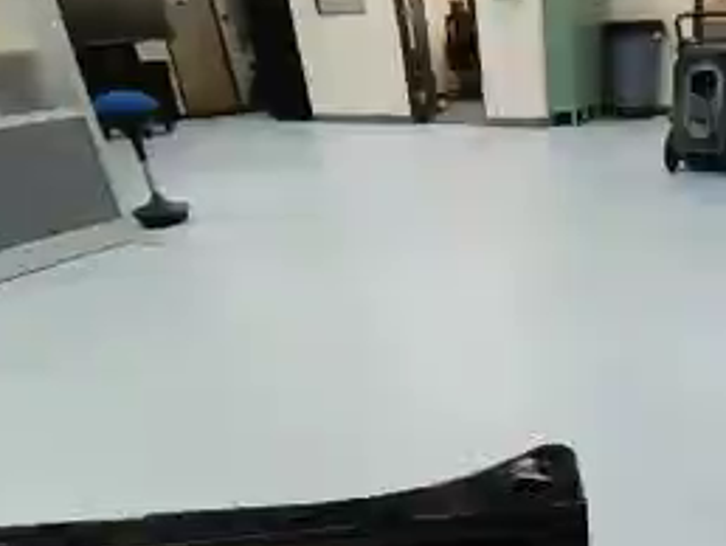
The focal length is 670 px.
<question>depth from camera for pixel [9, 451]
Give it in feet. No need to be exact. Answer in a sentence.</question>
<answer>Pixel [9, 451] is at a depth of 7 ft.</answer>
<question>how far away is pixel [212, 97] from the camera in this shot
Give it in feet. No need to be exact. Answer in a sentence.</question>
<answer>Seen from the camera, pixel [212, 97] lies at a depth of 30 ft.</answer>
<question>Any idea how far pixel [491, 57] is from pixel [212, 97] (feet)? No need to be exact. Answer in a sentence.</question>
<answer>The straight-line distance between pixel [491, 57] and pixel [212, 97] is 11 ft.</answer>
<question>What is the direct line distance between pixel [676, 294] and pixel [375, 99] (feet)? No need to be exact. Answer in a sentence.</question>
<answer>The distance from pixel [676, 294] to pixel [375, 99] is 19 ft.</answer>
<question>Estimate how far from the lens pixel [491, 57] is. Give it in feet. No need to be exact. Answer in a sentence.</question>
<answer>Pixel [491, 57] has a depth from the camera of 23 ft.</answer>
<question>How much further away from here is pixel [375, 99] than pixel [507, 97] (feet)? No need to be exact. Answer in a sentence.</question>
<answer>The distance from the camera to pixel [375, 99] exceeds that to pixel [507, 97] by 3 ft.</answer>
